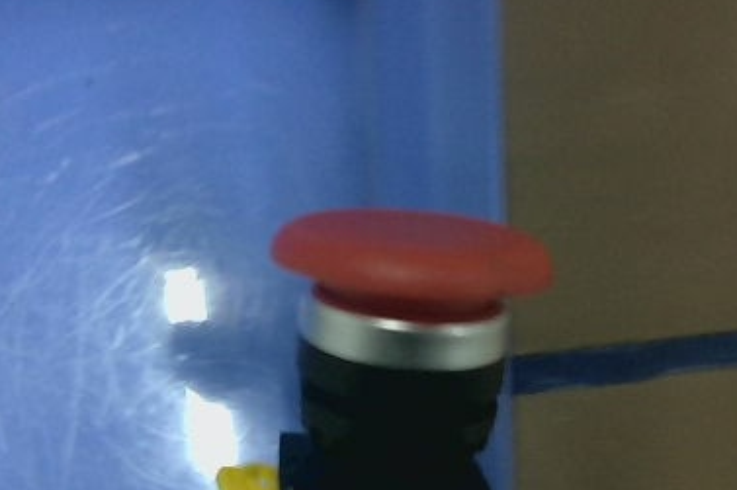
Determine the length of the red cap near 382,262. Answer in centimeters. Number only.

4.2

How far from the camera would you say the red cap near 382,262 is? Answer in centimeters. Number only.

12.9

